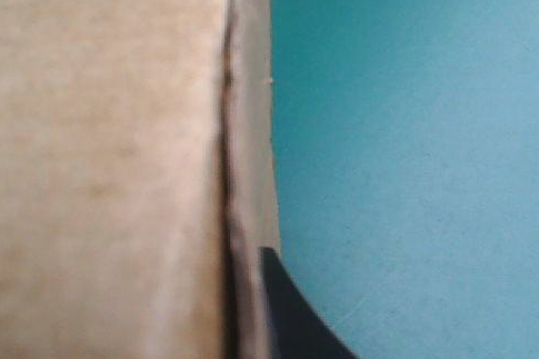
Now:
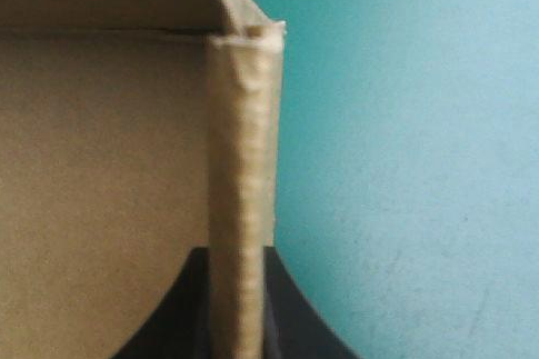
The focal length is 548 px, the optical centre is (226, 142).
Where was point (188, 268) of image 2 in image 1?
on the gripper
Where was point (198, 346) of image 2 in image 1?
on the gripper
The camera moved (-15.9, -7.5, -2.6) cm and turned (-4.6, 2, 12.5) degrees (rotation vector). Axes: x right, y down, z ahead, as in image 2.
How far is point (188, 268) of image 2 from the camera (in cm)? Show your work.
Same point in image 1: it moves with the camera, so can't triangulate
Estimated depth ≈ 10.6 cm
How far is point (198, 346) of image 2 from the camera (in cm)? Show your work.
Same point in image 1: it moves with the camera, so can't triangulate
Estimated depth ≈ 8.0 cm
